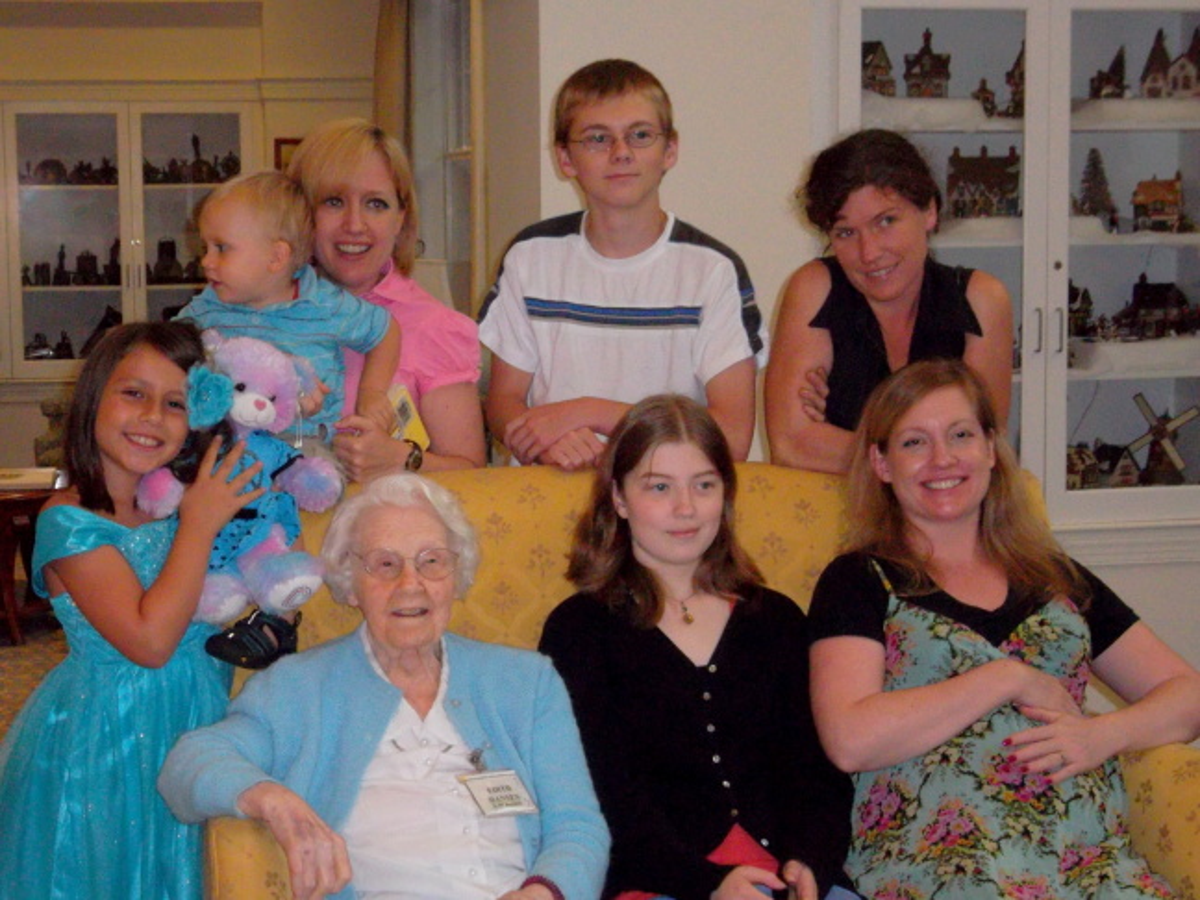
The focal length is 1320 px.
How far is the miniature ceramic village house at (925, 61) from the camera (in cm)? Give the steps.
Edges: (926, 28), (926, 98)
Physical size ≈ 21.2 cm
Apparent size = 98 - 28 = 70 px
Distance = focal length × physical size / apparent size = 1320 × 21.2 / 70 = 399.8 cm
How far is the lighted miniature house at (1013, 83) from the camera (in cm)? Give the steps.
Edges: (1023, 40), (1021, 117)
Physical size ≈ 23.1 cm
Apparent size = √((1023 - 1021)² + (117 - 40)²) = 77 px
Distance = focal length × physical size / apparent size = 1320 × 23.1 / 77 = 396.0 cm
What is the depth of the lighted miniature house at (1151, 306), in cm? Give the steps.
Edges: (1111, 318), (1199, 318)
Physical size ≈ 28.4 cm
Apparent size = 1199 - 1111 = 88 px
Distance = focal length × physical size / apparent size = 1320 × 28.4 / 88 = 426.0 cm
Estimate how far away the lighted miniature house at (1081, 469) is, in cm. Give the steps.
Edges: (1082, 443), (1082, 489)
Physical size ≈ 14.5 cm
Apparent size = 489 - 443 = 46 px
Distance = focal length × physical size / apparent size = 1320 × 14.5 / 46 = 416.1 cm
